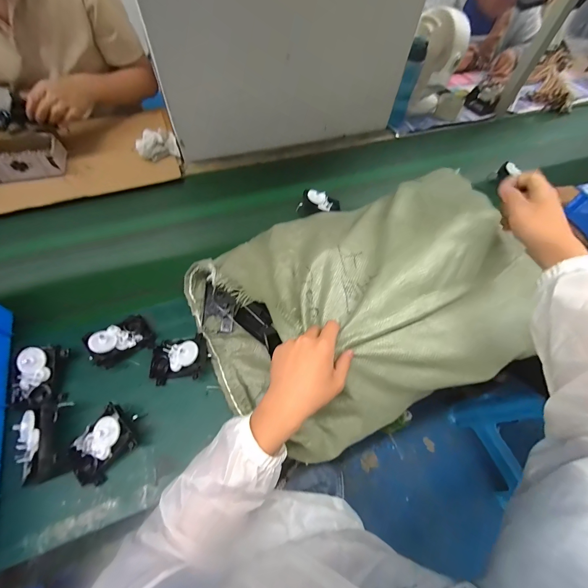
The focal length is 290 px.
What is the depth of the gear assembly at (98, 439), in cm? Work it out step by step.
Edge pixels: (131, 417), (75, 475)
Actual span ≈ 12.6 cm
Span in the image = √((131 − 75)² + (475 − 417)²) = 81 px
Depth = focal length × actual span / span in the image = 290 × 12.6 / 81 = 45.1 cm
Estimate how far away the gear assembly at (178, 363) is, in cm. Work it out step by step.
Edge pixels: (149, 368), (208, 355)
Actual span ≈ 10.8 cm
Span in the image = √((208 − 149)² + (368 − 355)²) = 60 px
Depth = focal length × actual span / span in the image = 290 × 10.8 / 60 = 52.2 cm
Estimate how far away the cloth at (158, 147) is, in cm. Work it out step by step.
Edge pixels: (135, 145), (177, 145)
Actual span ≈ 12.3 cm
Span in the image = 177 − 135 = 42 px
Depth = focal length × actual span / span in the image = 290 × 12.3 / 42 = 84.9 cm
